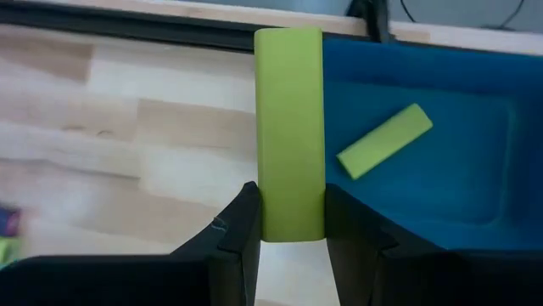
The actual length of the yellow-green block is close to 0.074 m.
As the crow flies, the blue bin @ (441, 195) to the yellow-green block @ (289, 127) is 0.195 m.
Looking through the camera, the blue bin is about 0.228 m away.
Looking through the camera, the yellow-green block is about 0.096 m away.
